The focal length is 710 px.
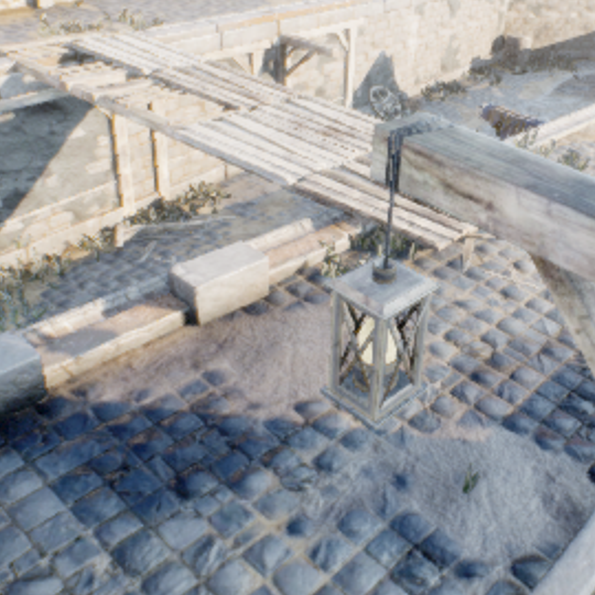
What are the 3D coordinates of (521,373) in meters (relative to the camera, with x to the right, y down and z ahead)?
(1.90, 0.64, 5.82)

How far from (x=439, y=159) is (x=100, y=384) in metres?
4.28

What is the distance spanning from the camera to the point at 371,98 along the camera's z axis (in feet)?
63.8

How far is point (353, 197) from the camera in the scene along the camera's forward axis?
790 centimetres

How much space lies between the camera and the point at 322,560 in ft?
14.8

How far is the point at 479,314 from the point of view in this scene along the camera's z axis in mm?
6521

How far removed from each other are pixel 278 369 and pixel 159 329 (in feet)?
3.53

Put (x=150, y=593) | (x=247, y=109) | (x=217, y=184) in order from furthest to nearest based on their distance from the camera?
(x=217, y=184)
(x=247, y=109)
(x=150, y=593)

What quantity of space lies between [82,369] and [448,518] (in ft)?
9.88

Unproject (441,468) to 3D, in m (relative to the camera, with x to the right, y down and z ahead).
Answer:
(1.04, 1.19, 5.03)

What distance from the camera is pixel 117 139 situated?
13.7 m

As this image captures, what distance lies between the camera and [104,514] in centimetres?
488

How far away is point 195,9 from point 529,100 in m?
11.6

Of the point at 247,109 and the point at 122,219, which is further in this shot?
the point at 122,219

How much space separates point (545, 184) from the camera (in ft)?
6.44

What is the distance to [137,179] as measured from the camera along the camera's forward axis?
1461 cm

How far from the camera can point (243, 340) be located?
6.26 m

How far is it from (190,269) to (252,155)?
112 inches

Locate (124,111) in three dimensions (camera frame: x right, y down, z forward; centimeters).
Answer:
(-229, -263, 1029)

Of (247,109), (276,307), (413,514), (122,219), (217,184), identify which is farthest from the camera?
(217,184)

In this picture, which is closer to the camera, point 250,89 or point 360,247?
point 360,247

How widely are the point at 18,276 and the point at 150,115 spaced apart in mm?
4253

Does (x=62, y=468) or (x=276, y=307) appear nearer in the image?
(x=62, y=468)
